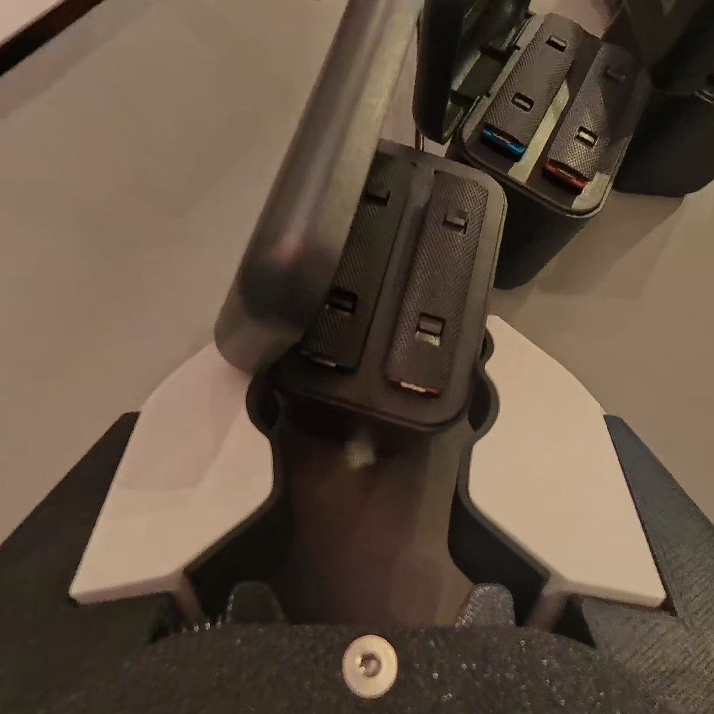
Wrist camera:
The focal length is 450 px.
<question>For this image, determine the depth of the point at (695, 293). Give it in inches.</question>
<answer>7.1 in</answer>
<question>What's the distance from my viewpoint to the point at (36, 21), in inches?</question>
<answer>7.3 in</answer>
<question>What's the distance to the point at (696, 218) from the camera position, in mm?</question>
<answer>194 mm</answer>
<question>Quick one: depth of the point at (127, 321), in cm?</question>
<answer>15.0 cm</answer>
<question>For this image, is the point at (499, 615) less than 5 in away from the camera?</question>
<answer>yes</answer>
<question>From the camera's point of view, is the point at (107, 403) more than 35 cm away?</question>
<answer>no</answer>
